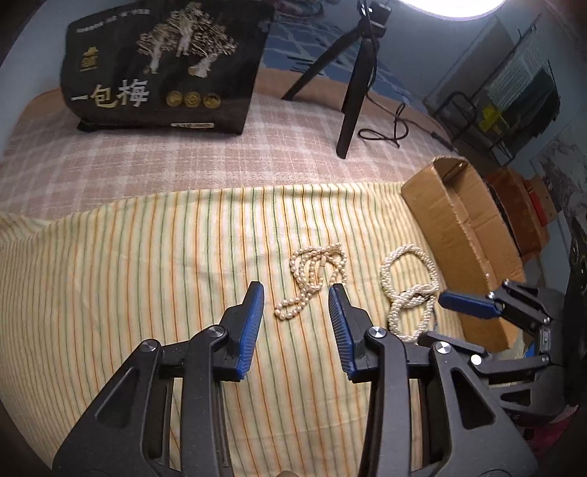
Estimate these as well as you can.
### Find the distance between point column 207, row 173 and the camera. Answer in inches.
7.5 in

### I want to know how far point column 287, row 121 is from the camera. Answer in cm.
26.3 cm

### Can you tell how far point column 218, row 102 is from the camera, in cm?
18.0 cm

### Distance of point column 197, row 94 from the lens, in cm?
16.9 cm

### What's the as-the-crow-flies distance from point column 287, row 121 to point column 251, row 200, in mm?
137 mm

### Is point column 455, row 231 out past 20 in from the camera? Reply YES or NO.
NO

